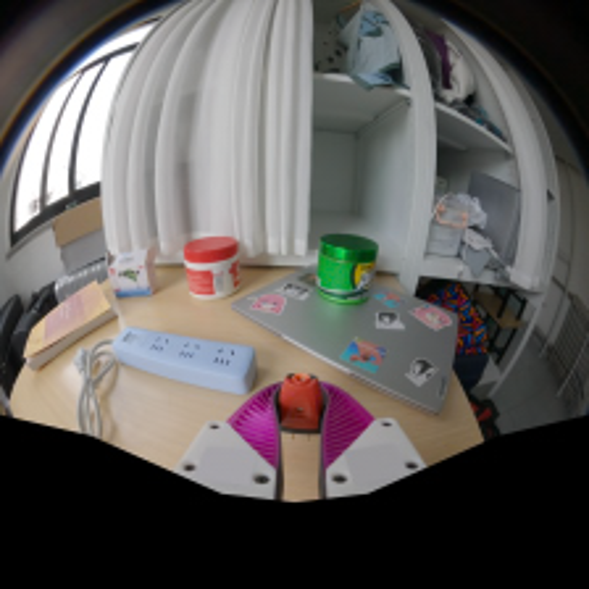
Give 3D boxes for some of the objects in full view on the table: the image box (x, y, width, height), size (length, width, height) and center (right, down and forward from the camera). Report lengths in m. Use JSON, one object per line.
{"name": "blue power strip", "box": [113, 329, 142, 65], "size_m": [0.184, 0.042, 0.033], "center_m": [-0.131, 0.075, 0.225]}

